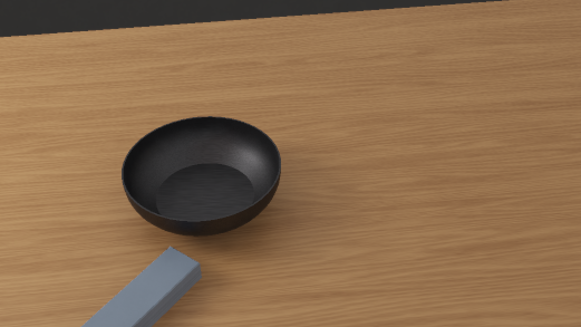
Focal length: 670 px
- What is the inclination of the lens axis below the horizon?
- 41 deg
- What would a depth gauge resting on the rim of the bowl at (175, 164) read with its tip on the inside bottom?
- 1.3 in
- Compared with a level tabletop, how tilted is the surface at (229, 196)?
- 0 deg
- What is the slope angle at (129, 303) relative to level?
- 0 deg
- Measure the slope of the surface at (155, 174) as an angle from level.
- 37 deg
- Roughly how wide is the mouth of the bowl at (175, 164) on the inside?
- 4.7 in
